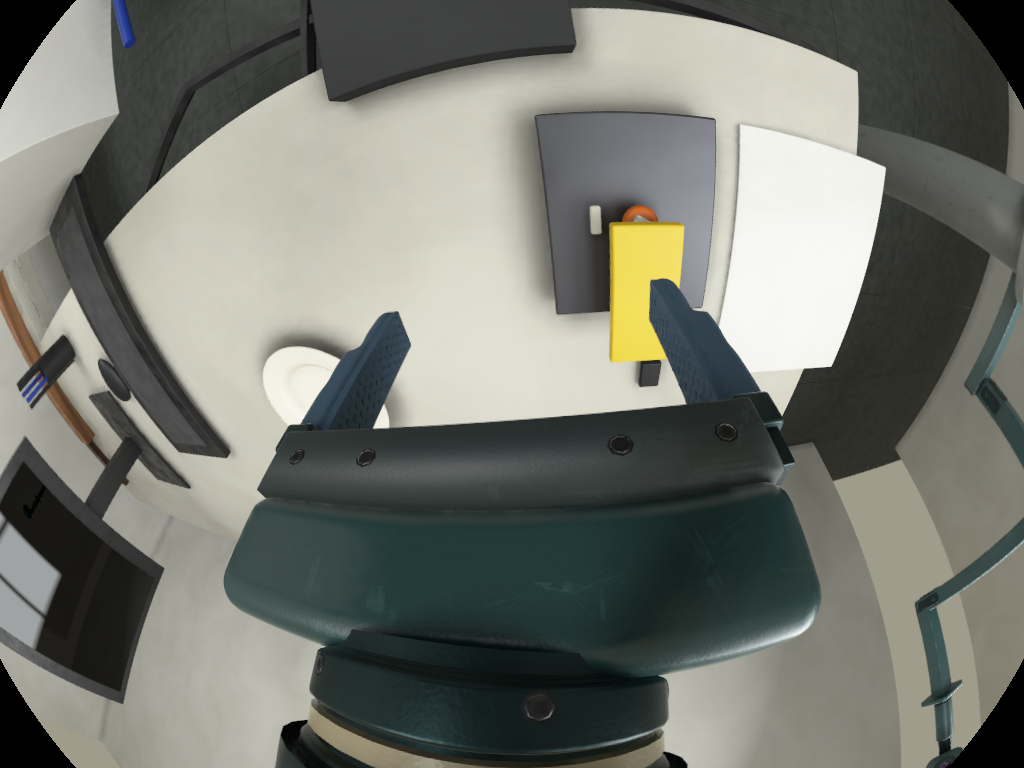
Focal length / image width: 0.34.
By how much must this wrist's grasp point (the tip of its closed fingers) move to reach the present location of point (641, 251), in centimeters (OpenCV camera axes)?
(8.0, -5.5, 5.7)

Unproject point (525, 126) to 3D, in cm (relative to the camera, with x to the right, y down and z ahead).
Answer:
(1.0, -19.0, 21.0)

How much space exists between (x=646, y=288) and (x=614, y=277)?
0.03 meters

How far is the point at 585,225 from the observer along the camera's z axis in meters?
0.23

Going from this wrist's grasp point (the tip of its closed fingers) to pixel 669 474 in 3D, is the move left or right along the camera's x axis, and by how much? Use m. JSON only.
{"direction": "right", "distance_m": 0.022}

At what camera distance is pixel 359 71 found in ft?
0.53

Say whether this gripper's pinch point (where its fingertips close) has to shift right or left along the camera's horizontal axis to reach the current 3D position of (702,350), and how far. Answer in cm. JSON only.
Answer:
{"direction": "right", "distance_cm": 5.3}

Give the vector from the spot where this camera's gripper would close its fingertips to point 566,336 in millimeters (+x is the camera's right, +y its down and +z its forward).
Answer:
(48, -14, 183)

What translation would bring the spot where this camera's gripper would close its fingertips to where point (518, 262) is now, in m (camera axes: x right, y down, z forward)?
(0.001, -0.072, 0.136)

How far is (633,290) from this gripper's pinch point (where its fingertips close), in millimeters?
115

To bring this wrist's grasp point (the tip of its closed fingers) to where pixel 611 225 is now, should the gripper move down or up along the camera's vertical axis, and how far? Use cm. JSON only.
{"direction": "up", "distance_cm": 6.9}

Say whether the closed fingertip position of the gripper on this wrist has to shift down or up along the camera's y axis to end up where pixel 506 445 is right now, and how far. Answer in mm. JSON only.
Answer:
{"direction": "down", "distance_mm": 43}

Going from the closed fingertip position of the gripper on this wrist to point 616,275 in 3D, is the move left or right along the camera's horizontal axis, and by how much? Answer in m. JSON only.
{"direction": "right", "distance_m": 0.065}

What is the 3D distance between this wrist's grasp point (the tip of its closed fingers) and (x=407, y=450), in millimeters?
97

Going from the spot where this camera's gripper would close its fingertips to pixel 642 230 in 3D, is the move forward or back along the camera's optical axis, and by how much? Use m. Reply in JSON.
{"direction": "forward", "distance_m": 0.048}

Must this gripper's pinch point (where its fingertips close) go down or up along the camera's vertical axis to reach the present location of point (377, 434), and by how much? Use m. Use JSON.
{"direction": "down", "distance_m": 0.042}

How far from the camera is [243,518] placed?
80.3cm

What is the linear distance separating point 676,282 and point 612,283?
0.152 ft

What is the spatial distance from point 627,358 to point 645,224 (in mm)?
106

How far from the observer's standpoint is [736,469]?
50 millimetres
